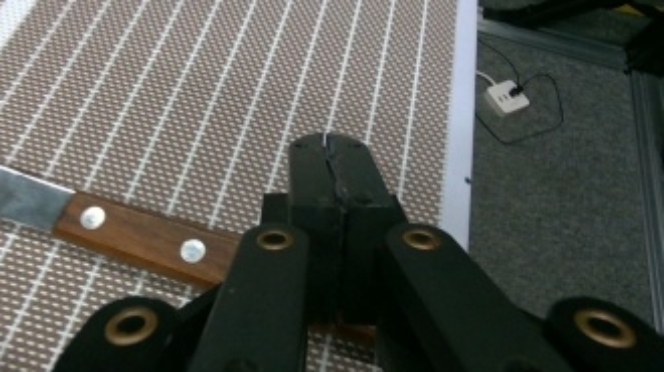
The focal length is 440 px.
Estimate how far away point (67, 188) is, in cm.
12.6
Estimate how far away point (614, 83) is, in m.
1.00
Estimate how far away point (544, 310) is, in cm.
75.4
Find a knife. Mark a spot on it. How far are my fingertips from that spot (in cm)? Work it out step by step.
Where the fingertips would meet: pixel (321, 169), depth ≈ 11.2 cm
Knife: pixel (153, 240), depth ≈ 11.1 cm
Forward = object depth − fingertip depth = 11.1 − 11.2 = -0.1 cm
Right of the fingertips ≈ -4.3 cm
Down from the fingertips ≈ 1.8 cm
Straight-line distance = √(forward² + right² + down²) = √((-0.1)² + (-4.3)² + 1.8²) = 4.7 cm
